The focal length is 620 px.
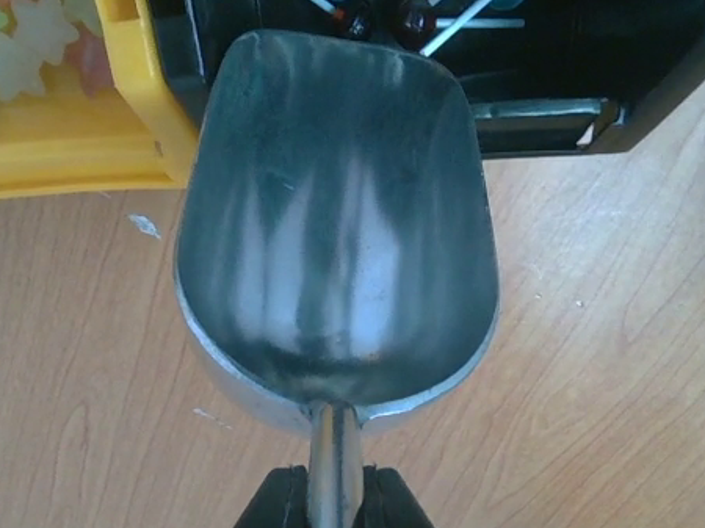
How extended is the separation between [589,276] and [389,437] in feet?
0.372

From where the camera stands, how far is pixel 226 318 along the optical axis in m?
0.101

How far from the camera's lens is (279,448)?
0.284 m

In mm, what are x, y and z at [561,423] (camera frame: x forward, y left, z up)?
(274, -93, -71)

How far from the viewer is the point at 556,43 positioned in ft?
0.623

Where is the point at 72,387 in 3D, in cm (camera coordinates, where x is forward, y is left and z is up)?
(26.9, 12.6, -5.6)

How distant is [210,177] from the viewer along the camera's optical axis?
0.369ft

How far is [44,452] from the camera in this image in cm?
28.8

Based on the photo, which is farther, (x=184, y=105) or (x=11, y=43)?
(x=11, y=43)

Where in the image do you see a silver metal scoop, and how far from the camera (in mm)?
[337, 232], 113 mm

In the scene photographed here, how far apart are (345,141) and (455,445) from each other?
0.652 feet

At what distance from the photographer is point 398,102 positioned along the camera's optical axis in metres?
0.128

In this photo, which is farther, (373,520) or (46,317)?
(46,317)

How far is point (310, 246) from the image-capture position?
111 mm

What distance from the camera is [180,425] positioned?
27.8 cm

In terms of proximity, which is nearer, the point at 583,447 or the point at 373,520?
the point at 373,520
